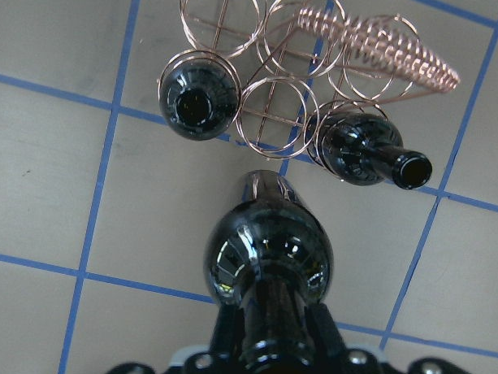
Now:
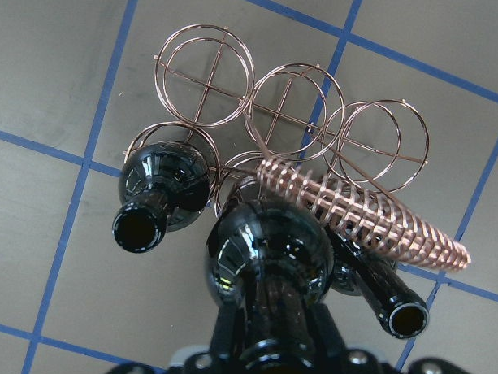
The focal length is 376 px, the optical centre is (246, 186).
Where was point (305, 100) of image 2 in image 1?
[309, 34]
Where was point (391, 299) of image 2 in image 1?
[402, 157]
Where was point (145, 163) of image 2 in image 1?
[179, 79]
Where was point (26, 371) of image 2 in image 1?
[75, 305]
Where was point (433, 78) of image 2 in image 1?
[422, 5]
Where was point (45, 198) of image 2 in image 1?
[81, 144]
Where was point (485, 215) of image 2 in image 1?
[477, 130]
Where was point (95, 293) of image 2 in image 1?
[132, 228]
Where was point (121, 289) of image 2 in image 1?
[155, 222]
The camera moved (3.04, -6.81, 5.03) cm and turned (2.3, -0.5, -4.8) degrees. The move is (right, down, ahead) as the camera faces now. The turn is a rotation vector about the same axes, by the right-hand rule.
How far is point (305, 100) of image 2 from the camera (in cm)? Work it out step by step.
Match in image 1: (309, 34)
Lens distortion: small
Corrected for the turn = (309, 34) rotated by (-2.3, 0.5, 4.8) degrees = (323, 57)
Parallax in y = 57 - 100 = -43 px
Pixels from centre = 57 - 186 = -129 px
Depth = (focal length × move down - pixels from centre × move ahead) / parallax = (376 × (-6.81) - (-129) × 5.03) / (-43) = (-2560.56 - (-648.87)) / (-43) = -1911.69 / (-43) = 44.5 cm
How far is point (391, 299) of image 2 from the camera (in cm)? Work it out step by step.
Match in image 1: (402, 157)
Lens distortion: small
Corrected for the turn = (402, 157) rotated by (-2.3, 0.5, 4.8) degrees = (407, 185)
Parallax in y = 185 - 299 = -114 px
Pixels from centre = 185 - 186 = -1 px
Depth = (focal length × move down - pixels from centre × move ahead) / parallax = (376 × (-6.81) - (-1) × 5.03) / (-114) = (-2560.56 - (-5.03)) / (-114) = -2555.53 / (-114) = 22.4 cm
